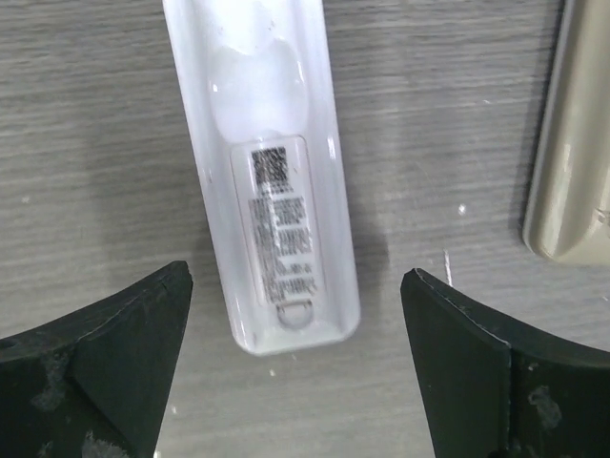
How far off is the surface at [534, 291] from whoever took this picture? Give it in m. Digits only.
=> 0.177
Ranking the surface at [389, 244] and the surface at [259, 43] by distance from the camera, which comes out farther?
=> surface at [389, 244]
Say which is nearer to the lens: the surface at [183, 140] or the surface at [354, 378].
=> surface at [183, 140]
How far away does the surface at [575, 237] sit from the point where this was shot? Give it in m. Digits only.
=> 0.151
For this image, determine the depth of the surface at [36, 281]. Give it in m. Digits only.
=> 0.156
